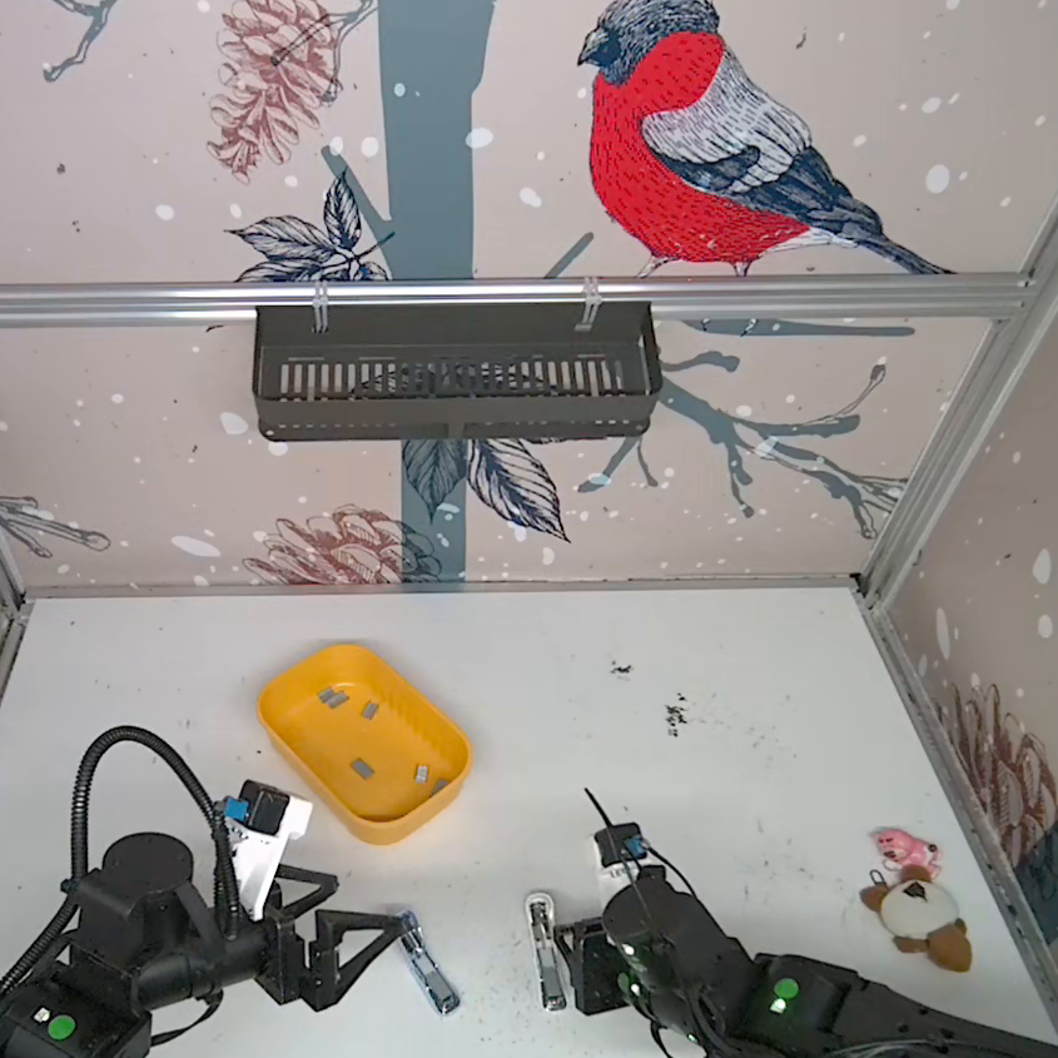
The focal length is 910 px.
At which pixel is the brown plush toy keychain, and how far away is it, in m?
(903, 892), 0.919 m
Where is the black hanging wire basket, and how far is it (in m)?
(398, 374), 1.074 m
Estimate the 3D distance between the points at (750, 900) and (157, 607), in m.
0.82
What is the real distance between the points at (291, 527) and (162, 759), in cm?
63.5
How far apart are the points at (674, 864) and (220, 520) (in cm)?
75.1
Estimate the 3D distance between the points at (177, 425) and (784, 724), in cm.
80.8
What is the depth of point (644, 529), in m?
1.22
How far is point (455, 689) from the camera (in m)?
1.12
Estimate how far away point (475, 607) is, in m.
1.26
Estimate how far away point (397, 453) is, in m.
1.12
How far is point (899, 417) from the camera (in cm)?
107.6
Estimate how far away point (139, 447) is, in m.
1.12
